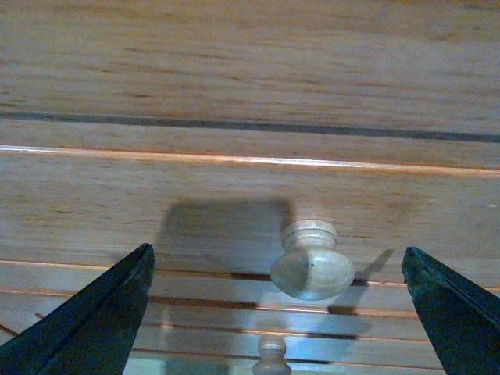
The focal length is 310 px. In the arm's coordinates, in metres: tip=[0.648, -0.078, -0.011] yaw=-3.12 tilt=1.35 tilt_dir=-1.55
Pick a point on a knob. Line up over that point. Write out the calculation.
Knob: pixel (312, 269)
Going straight down, the gripper lands at: (277, 257)
Gap right in the image: about 0.009 m
Gap up in the image: about -0.011 m
Image right, in the arm's axes = (cos(yaw), sin(yaw)) = (cos(-3.12), sin(-3.12)) = (-1.000, -0.022)
Image up, in the arm's axes = (-sin(yaw), cos(yaw)) = (0.022, -1.000)
Move = gap right * image right + gap up * image up = 0.009 * (-1.000, -0.022) + (-0.011) * (0.022, -1.000) = (-0.009, 0.011) m
Goal = tip + move = (0.648, -0.078) + (-0.009, 0.011) = (0.639, -0.067) m
Distance to move = sqrt((-0.009)^2 + 0.011^2) = 0.014 m
Lined up to begin with (within 0.02 m)? 0.014 < 0.02, so yes
